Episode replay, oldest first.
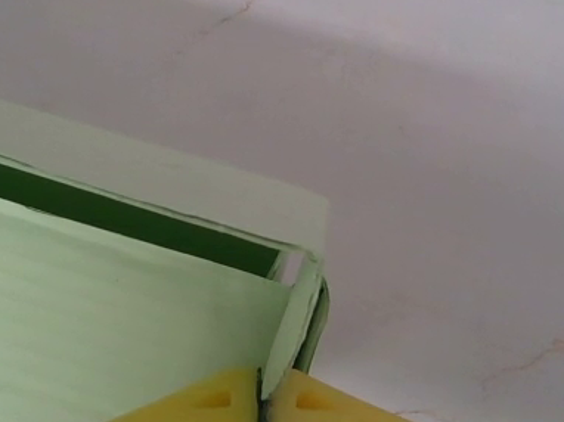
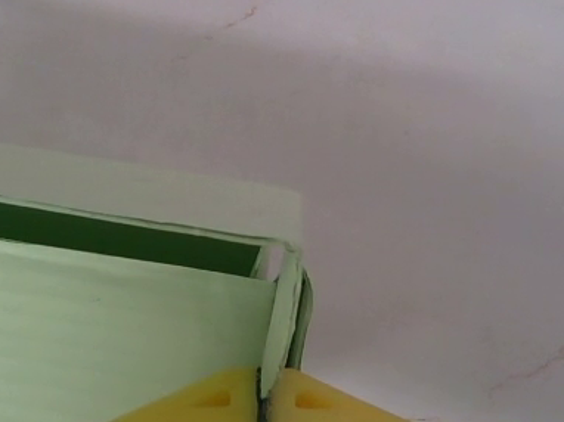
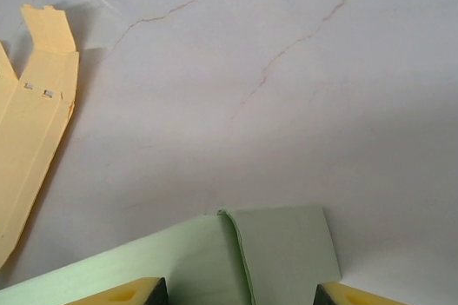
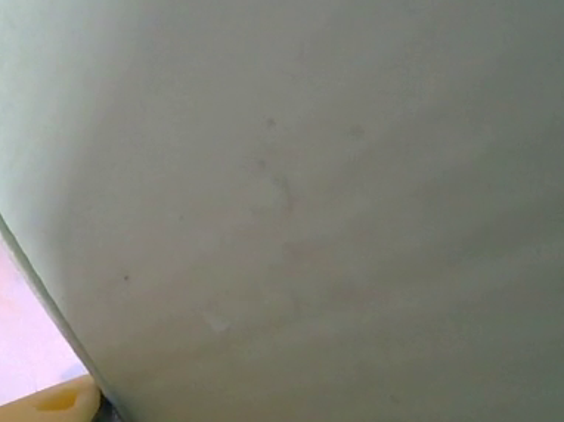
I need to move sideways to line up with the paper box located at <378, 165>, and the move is 0.9 centimetres right.
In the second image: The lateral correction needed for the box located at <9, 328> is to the left.
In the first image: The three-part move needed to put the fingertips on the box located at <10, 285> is 4.3 centimetres left, 1.5 centimetres up and 1.1 centimetres forward.
